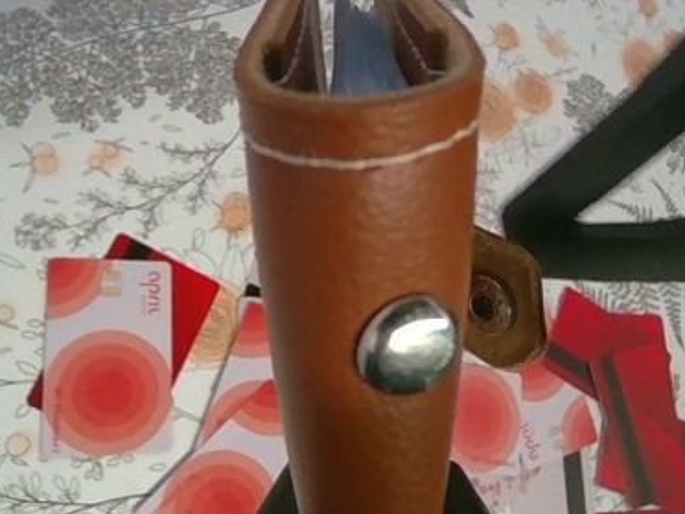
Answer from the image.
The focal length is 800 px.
Query: Compare the depth of the spot at (6, 502) and the spot at (623, 32); which is closer to the camera?
Result: spot at (6, 502)
Query: how far away is the spot at (262, 356) from the spot at (6, 502)
Answer in inches. No need to be exact.
Result: 5
Query: How far is the spot at (52, 218) from me, looking through this camera (inches)? No need to be exact.
Result: 14
Query: Camera distance of the spot at (262, 356) (inches)? No need to be exact.
Result: 15
Query: What's the distance to the spot at (100, 419) from the camera position (inches)? No need to be exact.
Result: 14
Query: Estimate how far from the lens the spot at (231, 185) is. Answer in inches. No need to be exact.
Result: 16
Query: The spot at (623, 32) from the spot at (100, 419), distance (inches)? No need to be exact.
Result: 17
Query: I want to know how far the spot at (258, 315) is from the camera. Answer in inches. No need to be exact.
Result: 15
